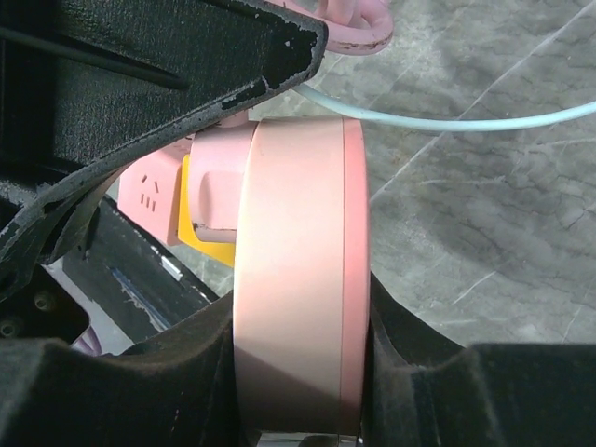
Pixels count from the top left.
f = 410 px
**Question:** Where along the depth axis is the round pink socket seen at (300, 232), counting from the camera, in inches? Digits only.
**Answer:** 3.4

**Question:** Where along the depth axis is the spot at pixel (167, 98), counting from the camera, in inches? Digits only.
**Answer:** 4.0

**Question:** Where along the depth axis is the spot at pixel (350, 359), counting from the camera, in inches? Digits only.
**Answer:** 3.3

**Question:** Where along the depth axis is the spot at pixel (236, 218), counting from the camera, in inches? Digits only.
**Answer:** 4.2

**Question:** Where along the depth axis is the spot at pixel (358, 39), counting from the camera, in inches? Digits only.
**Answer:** 4.3

